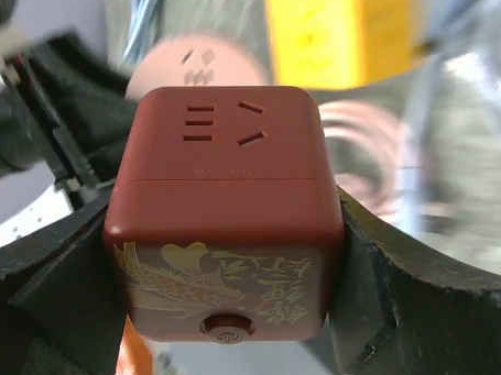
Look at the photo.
Input: Would moving the yellow socket cube at (340,23) rightward in the camera view bring it horizontally closer to the red cube socket at (226,227)?
[A] no [B] yes
Output: [A] no
Input: If the camera image were flipped horizontally, on which side of the red cube socket at (226,227) would the yellow socket cube at (340,23) appear, right or left?
[A] right [B] left
Output: [B] left
Input: If an ultrasonic sensor beside the lens pinged both, which echo would return last: the red cube socket at (226,227) or the yellow socket cube at (340,23)?
[A] the yellow socket cube [B] the red cube socket
Output: [A] the yellow socket cube
Input: First claim: the red cube socket at (226,227) is nearer the camera than the yellow socket cube at (340,23). Second claim: the yellow socket cube at (340,23) is nearer the camera than the red cube socket at (226,227). Which is true, the first claim or the second claim?
[A] the first claim [B] the second claim
Output: [A] the first claim
